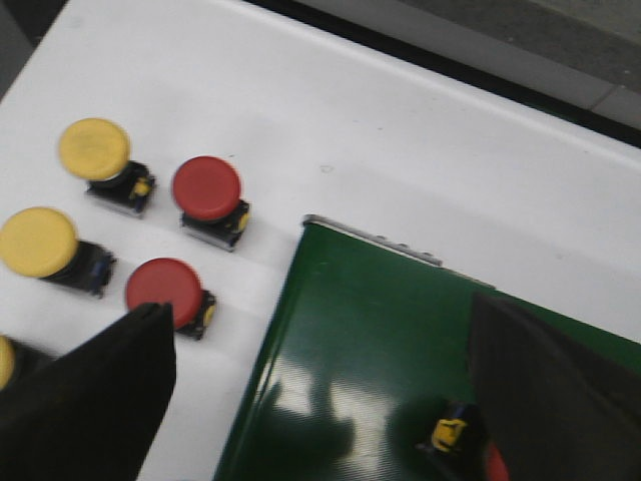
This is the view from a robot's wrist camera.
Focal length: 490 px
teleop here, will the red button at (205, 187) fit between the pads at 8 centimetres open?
Yes.
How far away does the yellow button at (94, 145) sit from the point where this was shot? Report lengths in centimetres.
It's about 27.1 centimetres away.
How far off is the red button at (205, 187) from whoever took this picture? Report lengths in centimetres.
Estimated at 27.1 centimetres.
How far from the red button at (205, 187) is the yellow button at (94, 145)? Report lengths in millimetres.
~64 millimetres
